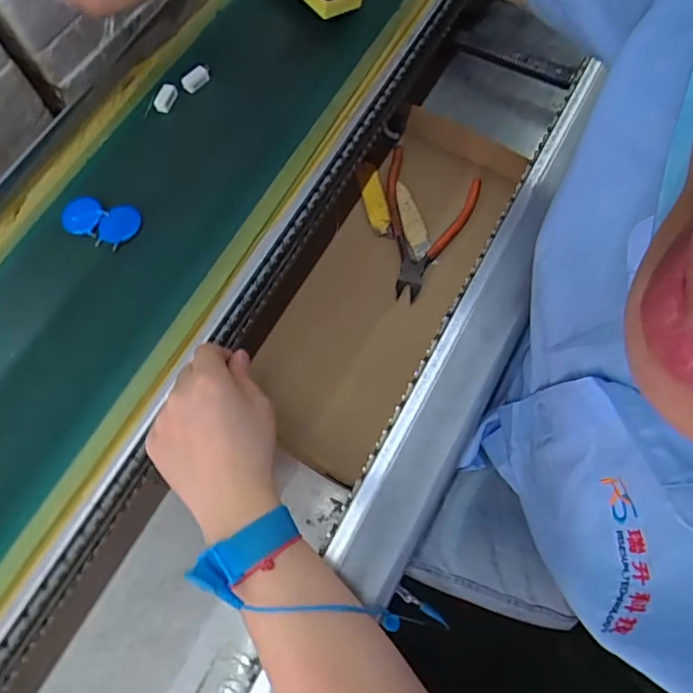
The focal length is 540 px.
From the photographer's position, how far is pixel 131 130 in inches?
18.09

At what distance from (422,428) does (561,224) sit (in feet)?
0.508

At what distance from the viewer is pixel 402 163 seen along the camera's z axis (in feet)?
1.789

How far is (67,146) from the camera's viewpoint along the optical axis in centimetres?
44.4

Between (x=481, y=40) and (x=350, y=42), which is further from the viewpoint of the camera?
(x=481, y=40)

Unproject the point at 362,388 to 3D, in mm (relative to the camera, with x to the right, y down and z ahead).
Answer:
(15, 38, 488)

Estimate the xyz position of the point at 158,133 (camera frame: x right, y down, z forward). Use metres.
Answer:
(-0.164, -0.186, 0.467)

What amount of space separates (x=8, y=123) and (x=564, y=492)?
0.565 metres

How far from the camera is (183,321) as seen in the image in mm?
383

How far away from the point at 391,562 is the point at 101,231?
32.5cm

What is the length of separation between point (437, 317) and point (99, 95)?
35.4 centimetres

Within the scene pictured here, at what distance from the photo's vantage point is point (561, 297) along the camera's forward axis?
31.8 cm

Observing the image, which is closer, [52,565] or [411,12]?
[52,565]

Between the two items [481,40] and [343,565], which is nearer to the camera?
[343,565]

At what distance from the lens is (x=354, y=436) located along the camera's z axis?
468mm

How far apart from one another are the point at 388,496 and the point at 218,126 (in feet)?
1.179

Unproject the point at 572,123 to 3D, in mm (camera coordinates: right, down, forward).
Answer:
(182, -178, 429)

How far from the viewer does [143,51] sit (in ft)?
1.694

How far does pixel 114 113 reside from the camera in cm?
45.4

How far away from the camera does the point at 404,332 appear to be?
503mm

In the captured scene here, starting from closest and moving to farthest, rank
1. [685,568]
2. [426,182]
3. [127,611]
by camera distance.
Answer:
[685,568] < [127,611] < [426,182]

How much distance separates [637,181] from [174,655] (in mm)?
453

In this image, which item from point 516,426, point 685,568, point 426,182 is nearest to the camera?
point 685,568
